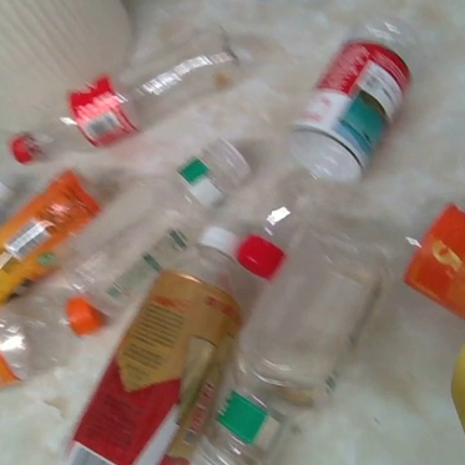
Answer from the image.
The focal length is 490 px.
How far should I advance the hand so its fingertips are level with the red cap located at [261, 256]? 204 mm or so.
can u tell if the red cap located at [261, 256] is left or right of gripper Right!
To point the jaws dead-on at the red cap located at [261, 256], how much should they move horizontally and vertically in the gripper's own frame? You'd move 34 mm to the right and 115 mm down.
